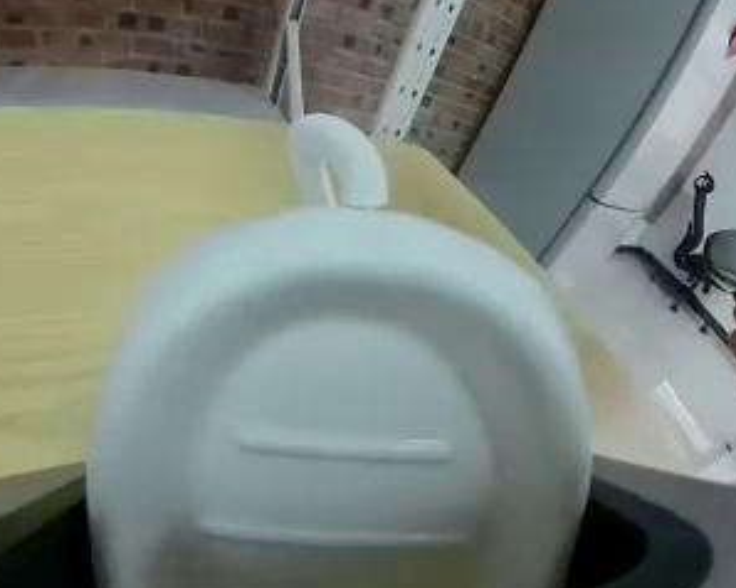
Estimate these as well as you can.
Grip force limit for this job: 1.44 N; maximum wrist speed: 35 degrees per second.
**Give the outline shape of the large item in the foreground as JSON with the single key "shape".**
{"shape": "rounded"}

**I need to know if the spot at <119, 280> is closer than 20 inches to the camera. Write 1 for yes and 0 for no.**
1

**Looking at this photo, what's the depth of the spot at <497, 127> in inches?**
49.2 inches

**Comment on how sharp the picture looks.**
Soft and somewhat blurry

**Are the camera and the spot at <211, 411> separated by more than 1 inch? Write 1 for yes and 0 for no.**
1

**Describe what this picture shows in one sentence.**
A white, rounded item with raised ridges and a curved piece at its far end is seen close up in front of a pale yellow tabletop, with a brick wall behind and part of a chair off to the right.

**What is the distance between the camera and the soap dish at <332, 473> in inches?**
2.9 inches

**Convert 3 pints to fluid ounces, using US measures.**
Three US pints is 48 US fluid ounces.

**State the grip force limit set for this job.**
1.44 N

